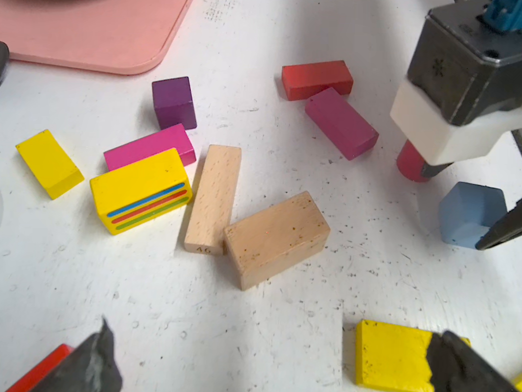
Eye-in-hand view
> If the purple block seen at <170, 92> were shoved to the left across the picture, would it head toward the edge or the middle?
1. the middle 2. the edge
2.
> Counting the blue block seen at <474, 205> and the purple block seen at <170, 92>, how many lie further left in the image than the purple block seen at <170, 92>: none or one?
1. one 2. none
2.
